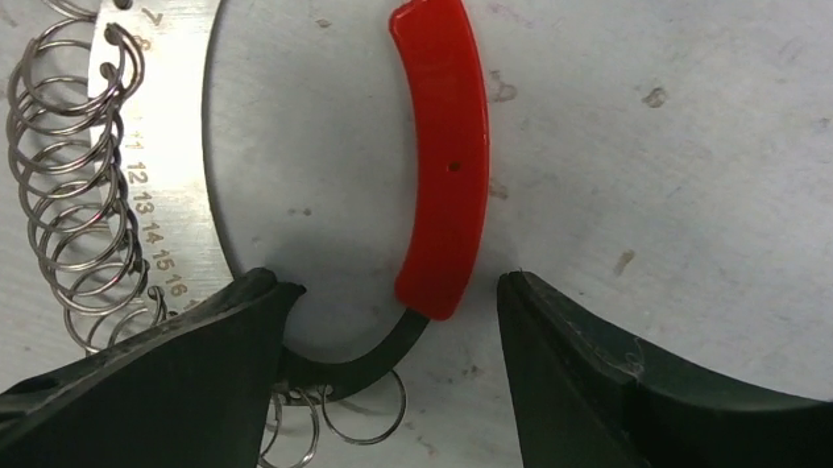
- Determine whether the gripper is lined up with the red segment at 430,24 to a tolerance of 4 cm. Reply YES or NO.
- NO
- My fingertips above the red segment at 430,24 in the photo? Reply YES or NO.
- NO.
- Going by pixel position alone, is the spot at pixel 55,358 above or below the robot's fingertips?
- The spot at pixel 55,358 appears below the robot's fingertips in the picture.
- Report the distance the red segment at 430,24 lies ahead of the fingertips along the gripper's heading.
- 3.1 cm ahead.
